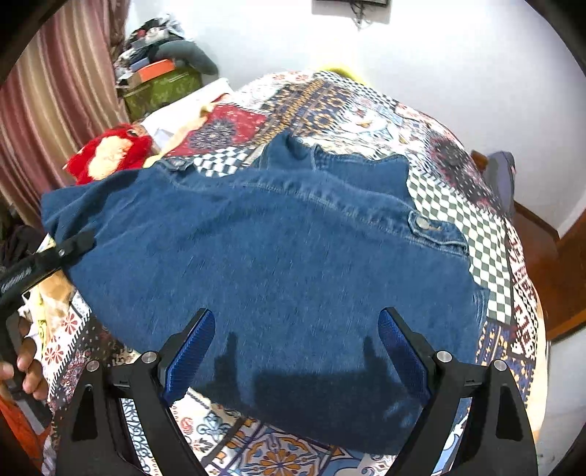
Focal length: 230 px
Distance from camera: which is greater, the surface at x=178, y=74 or the surface at x=426, y=282?
A: the surface at x=178, y=74
B: the surface at x=426, y=282
Answer: A
Distance from camera: which is greater, the surface at x=185, y=103 or the surface at x=337, y=206?
A: the surface at x=185, y=103
B: the surface at x=337, y=206
Answer: A
Distance from camera: which is greater, the surface at x=415, y=174 or the surface at x=274, y=292?
A: the surface at x=415, y=174
B: the surface at x=274, y=292
Answer: A
how far away is the surface at x=290, y=248 from the camera in this shot
A: 19.7 cm
B: 9.8 cm
C: 39.4 cm
D: 4.9 cm
Answer: A
Estimate how far the surface at x=274, y=292 lies from the surface at x=290, y=248 in the physical scene.
A: 4.2 cm
B: 2.4 cm
Answer: A
